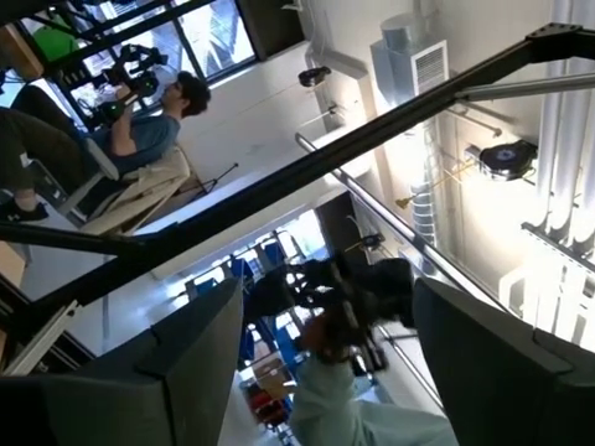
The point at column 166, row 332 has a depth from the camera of 7.2 centimetres.
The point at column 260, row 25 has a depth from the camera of 456.3 centimetres.
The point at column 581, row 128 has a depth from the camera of 173.6 centimetres.
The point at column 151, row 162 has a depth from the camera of 221.2 centimetres.
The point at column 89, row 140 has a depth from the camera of 201.7 centimetres.
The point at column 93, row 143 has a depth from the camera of 202.7 centimetres.
